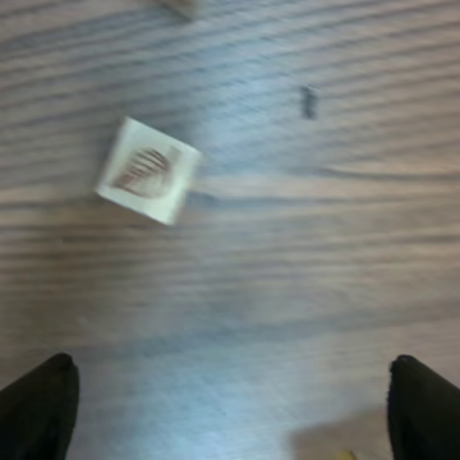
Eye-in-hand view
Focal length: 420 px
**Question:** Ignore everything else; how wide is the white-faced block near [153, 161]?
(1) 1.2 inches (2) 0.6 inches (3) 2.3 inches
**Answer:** 1

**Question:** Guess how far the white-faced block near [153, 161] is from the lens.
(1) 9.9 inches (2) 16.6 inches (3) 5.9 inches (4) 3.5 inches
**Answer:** 3

